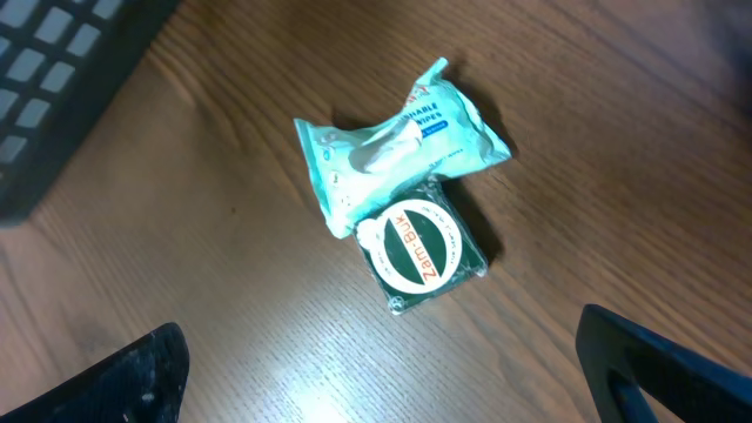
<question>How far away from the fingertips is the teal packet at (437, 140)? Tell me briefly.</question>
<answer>The straight-line distance between the gripper tips and the teal packet at (437, 140) is 149 mm.</answer>
